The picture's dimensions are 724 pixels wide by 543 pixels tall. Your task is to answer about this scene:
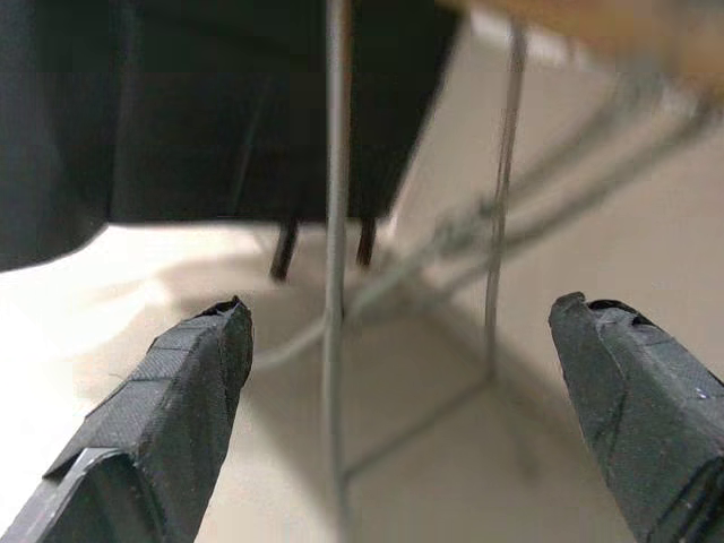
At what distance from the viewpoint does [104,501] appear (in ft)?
0.190

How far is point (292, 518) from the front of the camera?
682 millimetres

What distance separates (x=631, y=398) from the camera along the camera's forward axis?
0.074 m

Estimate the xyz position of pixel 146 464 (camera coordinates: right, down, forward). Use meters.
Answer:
(-0.029, 0.026, 0.061)

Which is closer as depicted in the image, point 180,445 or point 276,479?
point 180,445

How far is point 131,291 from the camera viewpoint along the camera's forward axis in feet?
3.082

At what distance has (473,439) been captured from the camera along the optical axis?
878mm

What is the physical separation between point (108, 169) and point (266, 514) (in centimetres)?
58.7

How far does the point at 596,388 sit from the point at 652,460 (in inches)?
0.64

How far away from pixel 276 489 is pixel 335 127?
0.548 m

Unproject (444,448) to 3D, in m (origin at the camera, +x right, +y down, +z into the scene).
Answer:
(0.147, 0.332, 0.843)

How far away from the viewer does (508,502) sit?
2.634ft

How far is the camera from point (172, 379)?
7.1 centimetres

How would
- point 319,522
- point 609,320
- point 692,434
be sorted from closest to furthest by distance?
1. point 692,434
2. point 609,320
3. point 319,522

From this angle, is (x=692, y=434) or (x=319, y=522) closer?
(x=692, y=434)

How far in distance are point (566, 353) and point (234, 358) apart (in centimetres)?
6.9

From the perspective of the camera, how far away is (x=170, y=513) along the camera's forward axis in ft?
0.221

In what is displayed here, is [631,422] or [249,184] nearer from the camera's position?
[631,422]

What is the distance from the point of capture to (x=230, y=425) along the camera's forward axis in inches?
3.57

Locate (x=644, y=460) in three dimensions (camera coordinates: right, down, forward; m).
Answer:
(0.043, 0.030, 0.071)

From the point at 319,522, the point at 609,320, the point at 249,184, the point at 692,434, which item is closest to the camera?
the point at 692,434

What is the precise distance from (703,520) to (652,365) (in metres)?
0.021
